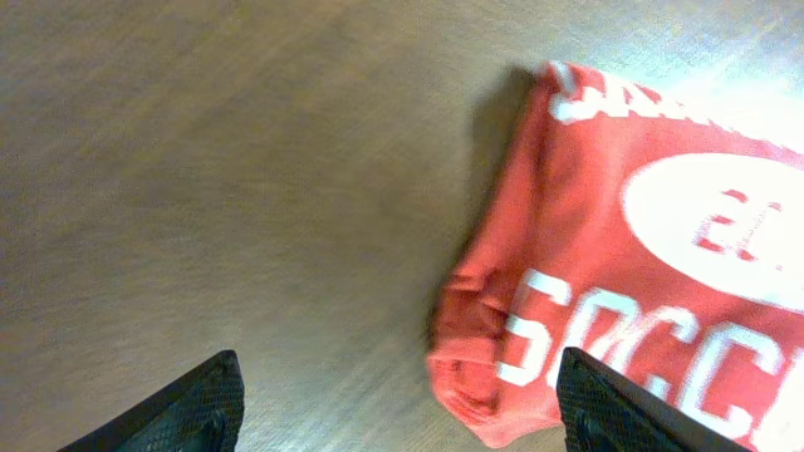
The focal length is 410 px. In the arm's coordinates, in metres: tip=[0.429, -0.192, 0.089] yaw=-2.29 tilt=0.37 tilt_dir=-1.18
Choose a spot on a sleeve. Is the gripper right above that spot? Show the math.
Sleeve: at (484, 280)
Where the gripper would land: (365, 272)
Gap right in the image ~ 0.055 m
Gap up in the image ~ -0.004 m
Image right, in the arm's axes = (cos(yaw), sin(yaw)) = (cos(-2.29), sin(-2.29)) = (-0.659, -0.752)
Image up, in the arm's axes = (-sin(yaw), cos(yaw)) = (0.752, -0.659)
Move = gap right * image right + gap up * image up = 0.055 * (-0.659, -0.752) + (-0.004) * (0.752, -0.659) = (-0.039, -0.039) m
Target = tip + move = (0.429, -0.192) + (-0.039, -0.039) = (0.390, -0.231) m
Distance to move = sqrt((-0.039)**2 + (-0.039)**2) = 0.055 m
Lined up (within 0.02 m)? 0.055 >= 0.02, so no
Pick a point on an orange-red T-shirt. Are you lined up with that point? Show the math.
Orange-red T-shirt: at (632, 263)
Where the gripper would land: (365, 272)
Gap right in the image ~ 0.120 m
Gap up in the image ~ 0.007 m
Image right, in the arm's axes = (cos(yaw), sin(yaw)) = (cos(-2.29), sin(-2.29)) = (-0.659, -0.752)
Image up, in the arm's axes = (-sin(yaw), cos(yaw)) = (0.752, -0.659)
Move = gap right * image right + gap up * image up = 0.120 * (-0.659, -0.752) + 0.007 * (0.752, -0.659) = (-0.074, -0.095) m
Target = tip + move = (0.429, -0.192) + (-0.074, -0.095) = (0.355, -0.287) m
Distance to move = sqrt((-0.074)**2 + (-0.095)**2) = 0.120 m
Lined up (within 0.02 m)? 0.120 >= 0.02, so no
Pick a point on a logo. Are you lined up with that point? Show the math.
Logo: at (712, 205)
Where the gripper would land: (365, 272)
Gap right in the image ~ 0.158 m
Gap up in the image ~ 0.033 m
Image right, in the arm's axes = (cos(yaw), sin(yaw)) = (cos(-2.29), sin(-2.29)) = (-0.659, -0.752)
Image up, in the arm's axes = (-sin(yaw), cos(yaw)) = (0.752, -0.659)
Move = gap right * image right + gap up * image up = 0.158 * (-0.659, -0.752) + 0.033 * (0.752, -0.659) = (-0.079, -0.141) m
Target = tip + move = (0.429, -0.192) + (-0.079, -0.141) = (0.350, -0.333) m
Distance to move = sqrt((-0.079)**2 + (-0.141)**2) = 0.162 m
Lined up (within 0.02 m)? 0.162 >= 0.02, so no
